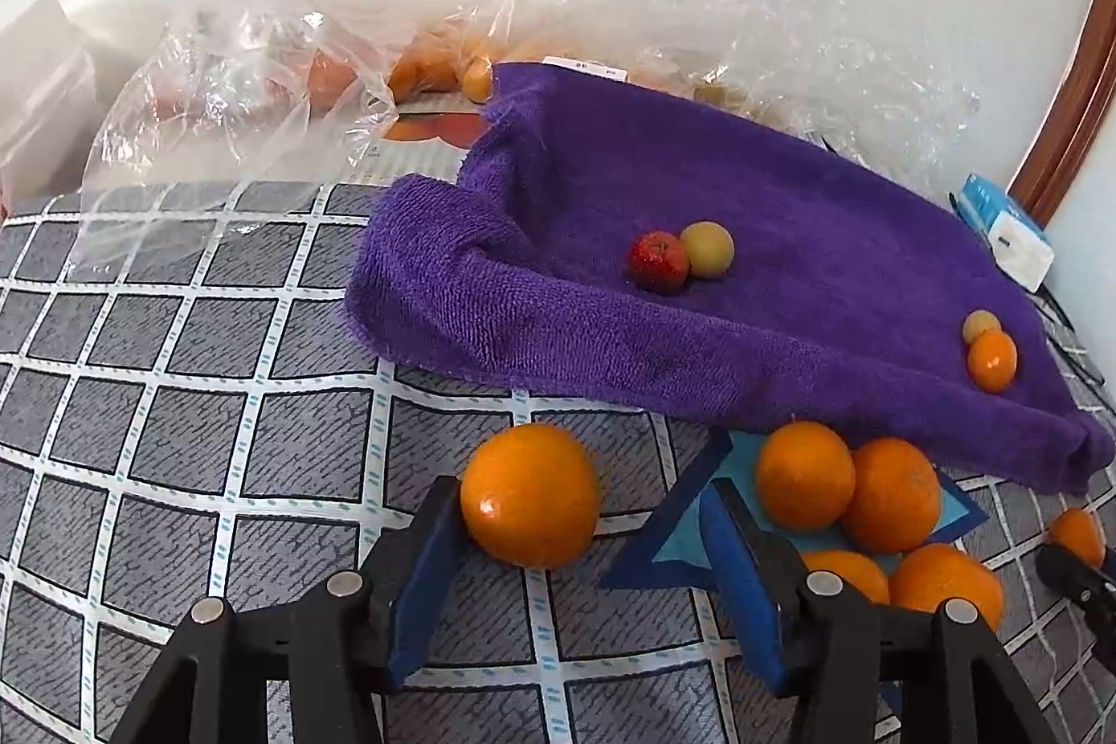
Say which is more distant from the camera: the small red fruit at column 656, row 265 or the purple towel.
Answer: The purple towel.
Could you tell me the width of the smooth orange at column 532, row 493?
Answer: 31 mm.
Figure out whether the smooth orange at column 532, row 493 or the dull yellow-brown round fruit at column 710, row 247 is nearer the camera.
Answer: The smooth orange.
